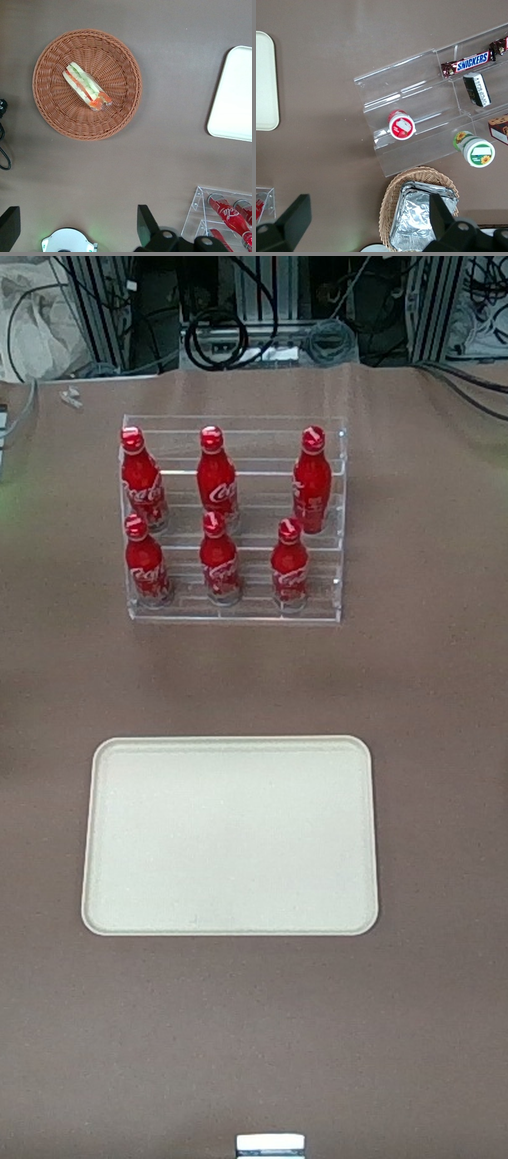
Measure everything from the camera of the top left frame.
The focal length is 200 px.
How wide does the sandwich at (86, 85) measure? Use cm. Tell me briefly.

The span of the sandwich at (86, 85) from edge to edge is 5.5 cm.

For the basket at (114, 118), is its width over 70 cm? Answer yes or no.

no

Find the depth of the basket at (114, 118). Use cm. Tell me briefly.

The depth of the basket at (114, 118) is 59.9 cm.

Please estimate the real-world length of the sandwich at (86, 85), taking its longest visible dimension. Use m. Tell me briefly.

In the real world, the longest dimension of the sandwich at (86, 85) is about 0.150 m.

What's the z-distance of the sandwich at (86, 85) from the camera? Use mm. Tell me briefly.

From the lens, the sandwich at (86, 85) is about 542 mm away.

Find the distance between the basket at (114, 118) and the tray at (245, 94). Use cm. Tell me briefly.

The 3D distance between the basket at (114, 118) and the tray at (245, 94) comes to 39.9 cm.

